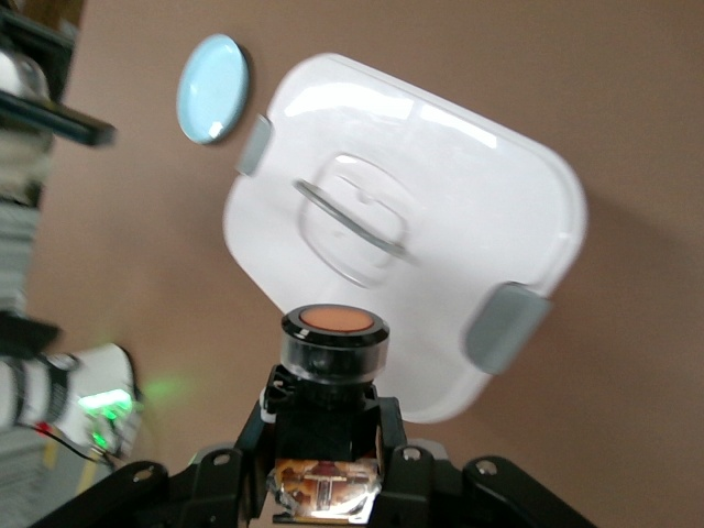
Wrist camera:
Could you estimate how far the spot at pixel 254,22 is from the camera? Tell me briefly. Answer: The estimated depth of the spot at pixel 254,22 from the camera is 698 millimetres.
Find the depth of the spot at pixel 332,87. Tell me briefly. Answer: Looking through the camera, the spot at pixel 332,87 is about 395 millimetres away.
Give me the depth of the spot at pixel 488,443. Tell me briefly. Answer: Relative to the camera, the spot at pixel 488,443 sits at a depth of 444 millimetres.
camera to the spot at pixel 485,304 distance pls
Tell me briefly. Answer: Looking through the camera, the spot at pixel 485,304 is about 297 millimetres away.
